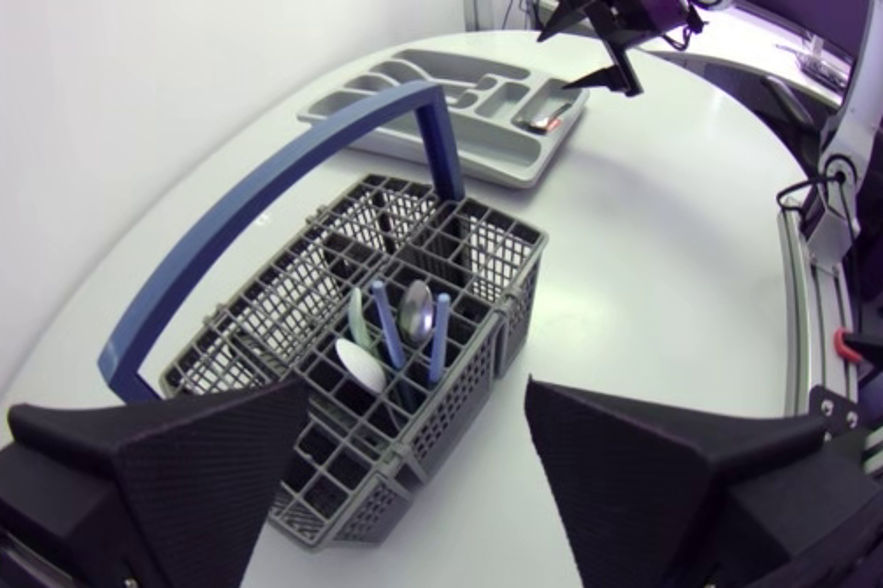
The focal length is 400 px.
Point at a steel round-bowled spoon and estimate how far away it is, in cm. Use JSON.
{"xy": [415, 309], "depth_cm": 19.0}
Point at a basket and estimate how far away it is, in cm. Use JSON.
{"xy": [443, 253], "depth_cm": 24.8}
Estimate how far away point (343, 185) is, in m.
0.489
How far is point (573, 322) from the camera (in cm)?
32.6
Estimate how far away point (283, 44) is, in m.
0.669
